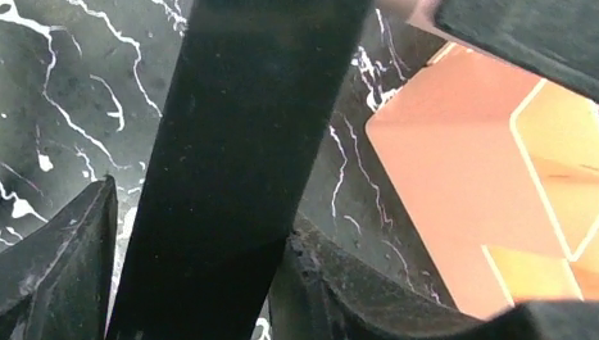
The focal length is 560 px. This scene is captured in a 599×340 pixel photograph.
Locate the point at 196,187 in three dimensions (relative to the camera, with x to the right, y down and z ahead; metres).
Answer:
(-0.020, 0.004, 0.109)

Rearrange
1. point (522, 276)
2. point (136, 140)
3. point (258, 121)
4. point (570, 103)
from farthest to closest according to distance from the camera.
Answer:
point (522, 276) → point (570, 103) → point (136, 140) → point (258, 121)

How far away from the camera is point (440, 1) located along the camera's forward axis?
113mm

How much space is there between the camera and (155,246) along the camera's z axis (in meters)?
0.112

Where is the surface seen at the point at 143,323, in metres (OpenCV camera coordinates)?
(-0.033, 0.033, 0.117)

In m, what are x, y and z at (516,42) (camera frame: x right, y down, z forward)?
(0.041, -0.025, 0.113)

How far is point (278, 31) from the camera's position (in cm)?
10.0

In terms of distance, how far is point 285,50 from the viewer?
0.332 ft

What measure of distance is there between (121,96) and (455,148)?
0.170 m

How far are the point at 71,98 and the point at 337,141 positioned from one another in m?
0.153

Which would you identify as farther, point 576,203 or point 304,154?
point 576,203

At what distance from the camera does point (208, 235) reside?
11.3cm

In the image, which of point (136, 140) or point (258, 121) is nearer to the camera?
point (258, 121)

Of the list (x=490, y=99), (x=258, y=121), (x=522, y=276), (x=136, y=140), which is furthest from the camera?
(x=522, y=276)

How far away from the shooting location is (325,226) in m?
0.312

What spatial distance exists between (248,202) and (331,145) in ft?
0.687

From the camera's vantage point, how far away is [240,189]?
0.110m

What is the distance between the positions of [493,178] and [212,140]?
22.1 centimetres

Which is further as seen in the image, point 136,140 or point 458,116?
point 458,116

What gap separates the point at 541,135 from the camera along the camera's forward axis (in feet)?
1.064

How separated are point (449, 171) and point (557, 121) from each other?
60 mm

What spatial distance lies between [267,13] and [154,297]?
0.204 feet

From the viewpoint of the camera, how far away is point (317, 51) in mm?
102
